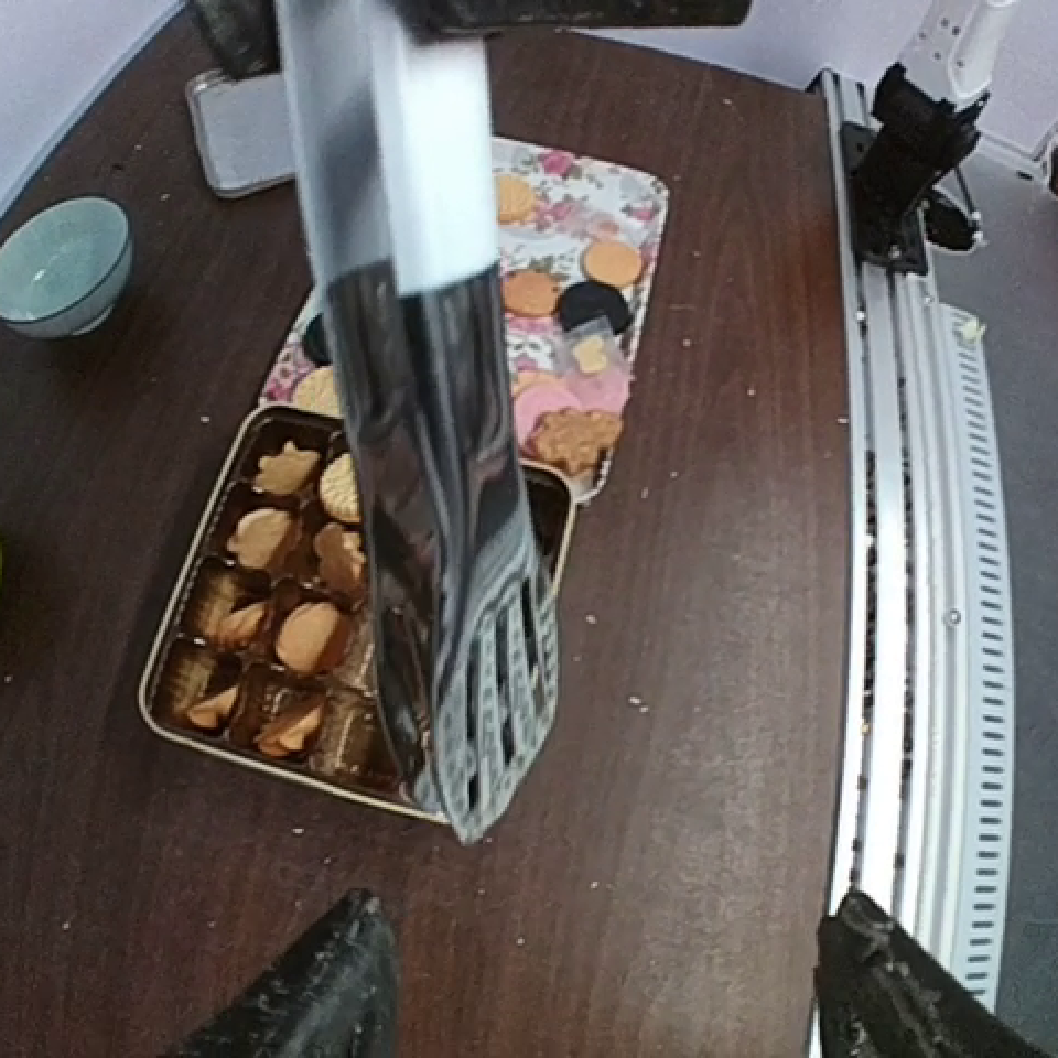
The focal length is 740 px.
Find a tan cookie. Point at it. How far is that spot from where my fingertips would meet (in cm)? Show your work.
Where the fingertips would meet: pixel (606, 936), depth ~ 9.3 cm
Tan cookie: pixel (611, 263), depth ~ 49.2 cm
Forward = object depth - fingertip depth = 49.2 - 9.3 = 39.9 cm
Right of the fingertips ~ 0.8 cm
Down from the fingertips ~ -25.4 cm
Distance = sqrt(forward**2 + right**2 + down**2) = sqrt(39.9**2 + 0.8**2 + (-25.4)**2) = 47.3 cm
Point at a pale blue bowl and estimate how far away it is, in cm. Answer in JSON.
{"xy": [58, 274], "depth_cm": 40.5}
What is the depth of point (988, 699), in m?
0.430
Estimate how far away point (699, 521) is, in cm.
44.1
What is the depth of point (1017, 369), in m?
0.542
